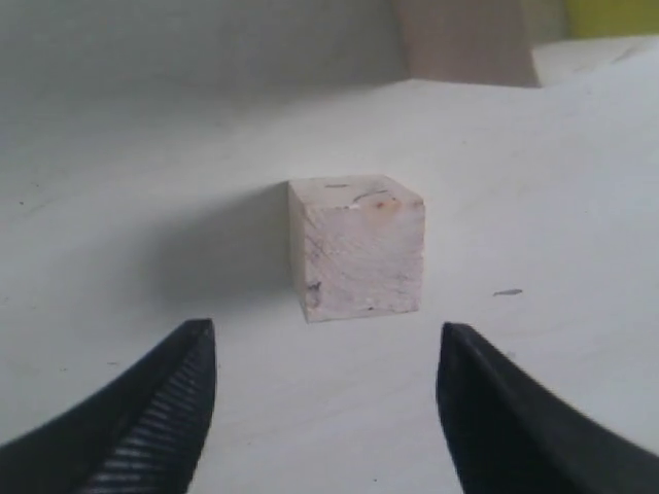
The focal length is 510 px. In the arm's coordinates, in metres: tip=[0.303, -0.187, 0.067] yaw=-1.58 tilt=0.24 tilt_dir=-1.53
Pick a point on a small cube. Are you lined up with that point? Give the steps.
Small cube: at (357, 226)
Spot straight below the gripper: (298, 275)
Offset right in the picture ~ 0.019 m
Offset up in the picture ~ 0.016 m
Picture right, in the arm's axes = (cos(yaw), sin(yaw)) = (cos(-1.58), sin(-1.58)) = (-0.009, -1.000)
Picture up, in the arm's axes = (-sin(yaw), cos(yaw)) = (1.000, -0.009)
Move = offset right * picture right + offset up * picture up = 0.019 * (-0.009, -1.000) + 0.016 * (1.000, -0.009) = (0.016, -0.019) m
New position = tip + move = (0.303, -0.187) + (0.016, -0.019) = (0.319, -0.206) m
Distance to move = sqrt(0.016**2 + (-0.019)**2) = 0.025 m
Lined up (within 0.02 m)? 0.025 >= 0.02, so no
